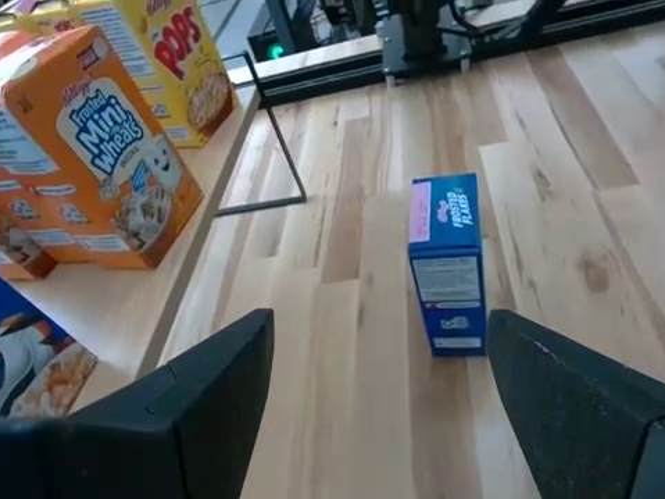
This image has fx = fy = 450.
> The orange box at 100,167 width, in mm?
77
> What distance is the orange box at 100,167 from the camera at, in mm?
237
